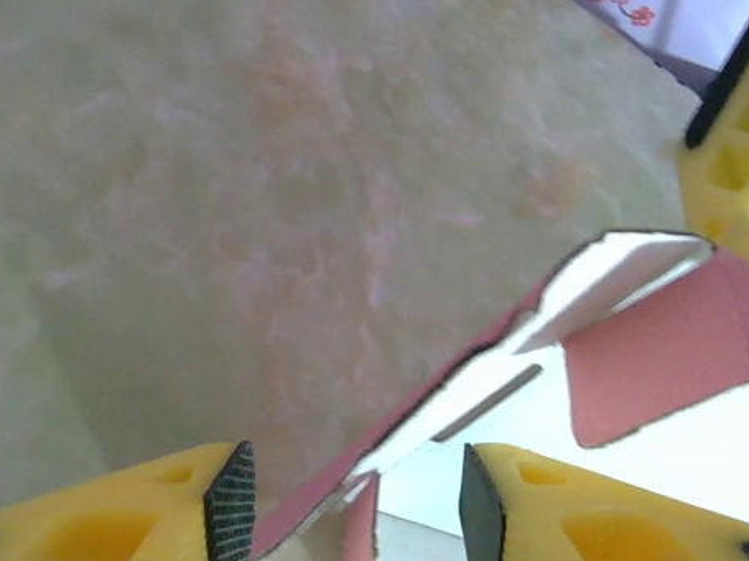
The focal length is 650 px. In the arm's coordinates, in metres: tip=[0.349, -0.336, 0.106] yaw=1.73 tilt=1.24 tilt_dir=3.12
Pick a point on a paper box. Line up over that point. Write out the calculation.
Paper box: pixel (662, 367)
Where the gripper would land: (179, 560)
Gap right in the picture: about 0.047 m
Gap up in the picture: about 0.013 m
Picture right, in the arm's axes = (cos(yaw), sin(yaw)) = (cos(1.73), sin(1.73)) = (-0.159, 0.987)
Picture up, in the arm's axes = (-sin(yaw), cos(yaw)) = (-0.987, -0.159)
Move = gap right * picture right + gap up * picture up = 0.047 * (-0.159, 0.987) + 0.013 * (-0.987, -0.159) = (-0.020, 0.044) m
Goal = tip + move = (0.349, -0.336) + (-0.020, 0.044) = (0.329, -0.292) m
Length of the move = sqrt((-0.020)^2 + 0.044^2) = 0.048 m
Lined up already (within 0.02 m)? 0.048 >= 0.02, so no
